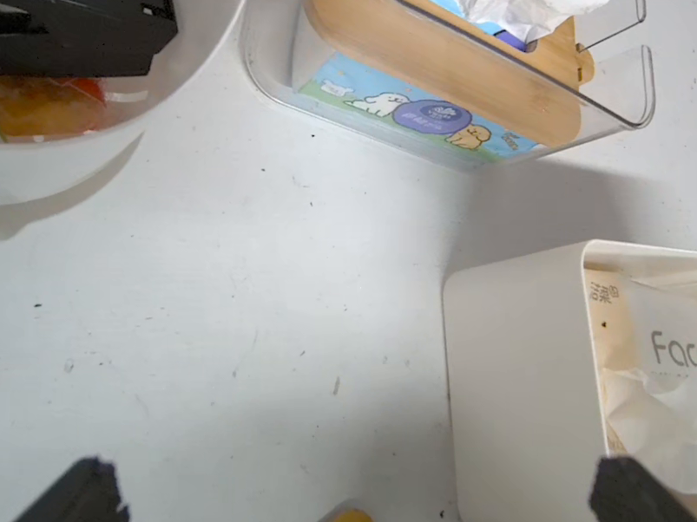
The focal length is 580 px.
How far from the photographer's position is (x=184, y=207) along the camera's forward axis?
259mm

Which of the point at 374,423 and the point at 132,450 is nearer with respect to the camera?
the point at 132,450

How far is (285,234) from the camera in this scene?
0.930 feet

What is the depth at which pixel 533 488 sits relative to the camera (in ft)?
0.893

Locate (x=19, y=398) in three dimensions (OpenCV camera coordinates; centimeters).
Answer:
(-11.6, 4.3, 22.1)

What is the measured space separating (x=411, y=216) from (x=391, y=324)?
0.188 ft

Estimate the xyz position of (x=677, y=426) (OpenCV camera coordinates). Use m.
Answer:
(0.146, 0.066, 0.272)

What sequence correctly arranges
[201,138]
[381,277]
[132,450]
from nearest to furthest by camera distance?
[132,450], [201,138], [381,277]

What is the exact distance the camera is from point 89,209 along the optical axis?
0.238 m

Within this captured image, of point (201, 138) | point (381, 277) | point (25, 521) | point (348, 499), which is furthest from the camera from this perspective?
point (381, 277)

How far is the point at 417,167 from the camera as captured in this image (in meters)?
0.334

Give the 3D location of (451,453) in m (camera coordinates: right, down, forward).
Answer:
(0.054, 0.090, 0.322)

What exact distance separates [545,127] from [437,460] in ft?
0.548

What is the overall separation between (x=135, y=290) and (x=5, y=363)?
0.161 ft

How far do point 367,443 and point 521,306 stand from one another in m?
0.095

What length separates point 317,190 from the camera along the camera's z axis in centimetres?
29.6

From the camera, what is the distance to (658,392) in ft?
0.930

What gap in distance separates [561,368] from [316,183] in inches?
5.45

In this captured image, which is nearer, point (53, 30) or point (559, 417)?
point (53, 30)

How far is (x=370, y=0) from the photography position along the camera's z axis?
0.237 m

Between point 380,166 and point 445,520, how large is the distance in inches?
6.71

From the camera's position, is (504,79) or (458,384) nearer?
(504,79)

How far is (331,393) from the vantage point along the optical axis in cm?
28.8
